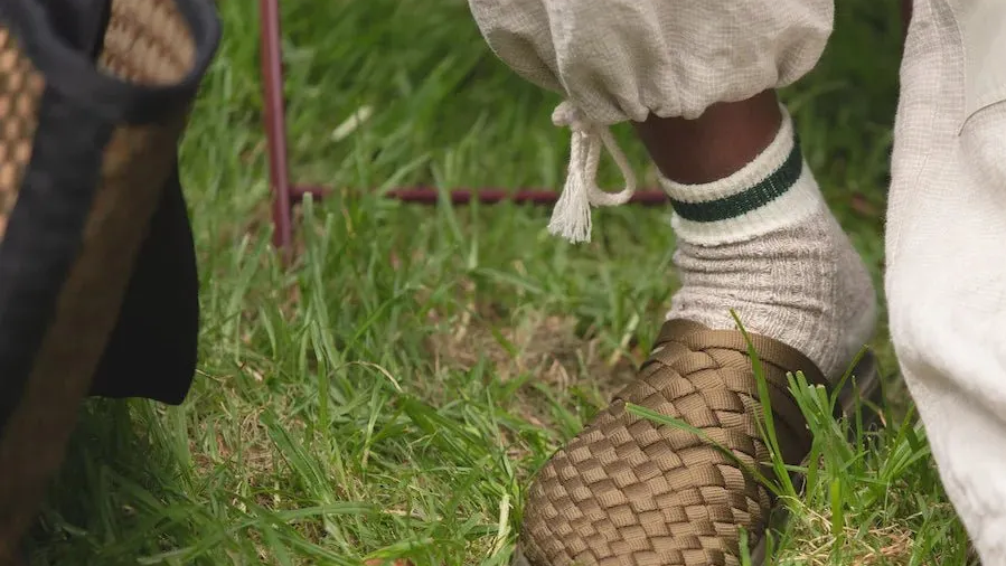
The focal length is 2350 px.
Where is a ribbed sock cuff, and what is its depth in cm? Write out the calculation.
Location: (748, 195)
Edge pixels: (674, 228), (809, 169)
Apparent size = √((809 - 674)² + (228 - 169)²) = 147 px
True size ≈ 8.6 cm
Depth = focal length · true size / apparent size = 2350 · 8.6 / 147 = 137.5 cm
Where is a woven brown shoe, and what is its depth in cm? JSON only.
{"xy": [669, 480], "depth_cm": 132.1}
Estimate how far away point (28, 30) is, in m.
1.083
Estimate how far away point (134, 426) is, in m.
1.404
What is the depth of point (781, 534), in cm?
137.3
